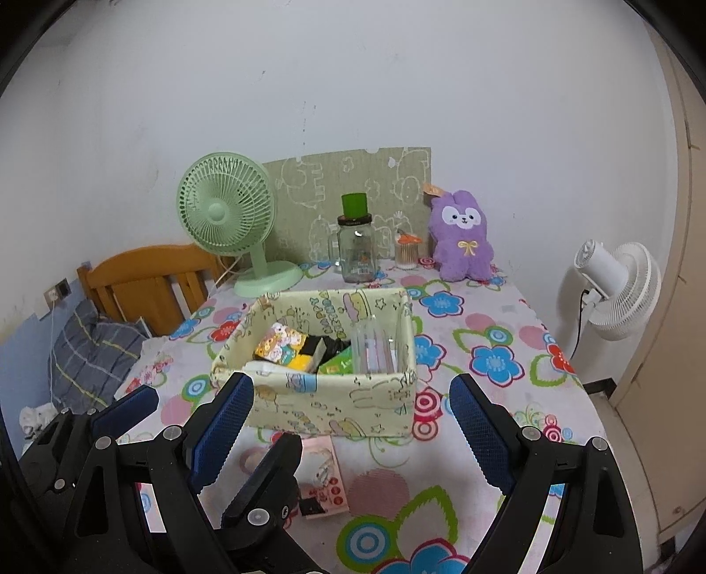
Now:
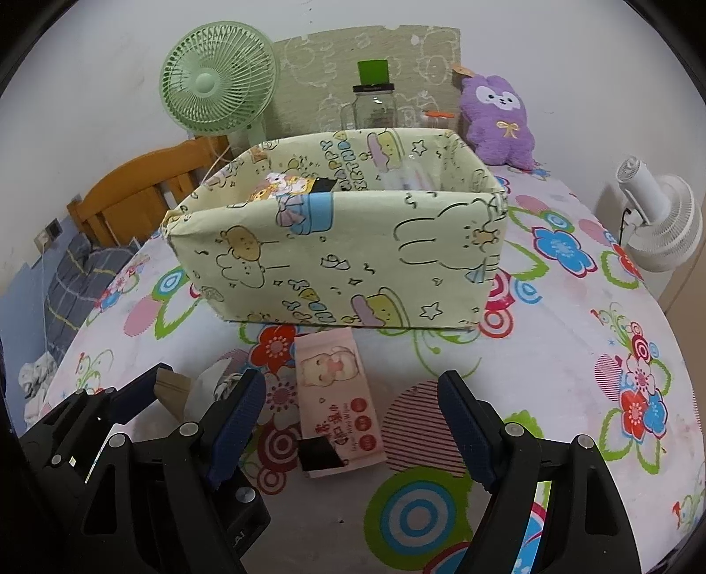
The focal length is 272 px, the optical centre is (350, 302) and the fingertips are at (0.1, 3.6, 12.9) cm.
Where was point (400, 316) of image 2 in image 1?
[358, 431]
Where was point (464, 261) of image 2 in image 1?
[391, 405]
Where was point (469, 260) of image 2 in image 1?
[394, 405]
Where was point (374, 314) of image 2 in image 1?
[343, 429]
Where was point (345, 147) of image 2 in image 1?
[327, 303]
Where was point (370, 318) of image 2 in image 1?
[341, 431]
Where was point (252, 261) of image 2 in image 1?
[270, 400]
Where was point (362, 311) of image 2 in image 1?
[336, 428]
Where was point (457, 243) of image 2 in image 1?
[385, 398]
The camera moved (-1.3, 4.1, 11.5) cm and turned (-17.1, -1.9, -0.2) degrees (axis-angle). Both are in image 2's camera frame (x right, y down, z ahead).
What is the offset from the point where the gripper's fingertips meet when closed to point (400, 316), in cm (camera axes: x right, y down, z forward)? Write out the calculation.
Same point in image 1: (358, 431)
Lens distortion: small
Without the rotation = (358, 431) rotated by (17.1, 1.9, 0.2) degrees = (366, 342)
Parallax in x = 366 - 400 = -34 px
Pixels from centre = 366 - 350 = 16 px
Depth = (focal length · move right - pixels from centre · move ahead) / parallax = (272 · (-1.3) - 16 · 11.5) / (-34) = (-353.6 - 184) / (-34) = -537.6 / (-34) = 15.8 cm
Right of the camera = (x - centre x) · depth / focal length = (400 - 350) · 15.8 / 272 = 2.9 cm
Down from the camera = (y - centre y) · depth / focal length = (316 - 302) · 15.8 / 272 = 0.8 cm
From the fingertips = (right, down, depth) - fingertips = (2.9, 0.8, 15.8) - (0.1, 3.6, 12.9) = (2.8, -2.8, 2.9) cm
Between the fingers? no
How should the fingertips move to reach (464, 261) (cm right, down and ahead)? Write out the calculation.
Same point in image 1: (391, 405)
Lens distortion: small
Without the rotation = (391, 405) rotated by (17.1, 1.9, 0.2) degrees = (397, 320)
Parallax in x = 397 - 464 = -67 px
Pixels from centre = 397 - 350 = 47 px
Depth = (focal length · move right - pixels from centre · move ahead) / parallax = (272 · (-1.3) - 47 · 11.5) / (-67) = (-353.6 - 540.5) / (-67) = -894.1 / (-67) = 13.3 cm
Right of the camera ≈ 6.0 cm
Down from the camera ≈ -2.2 cm
From the fingertips = (right, down, depth) - fingertips = (6.0, -2.2, 13.3) - (0.1, 3.6, 12.9) = (5.9, -5.8, 0.4) cm
Between the fingers? no
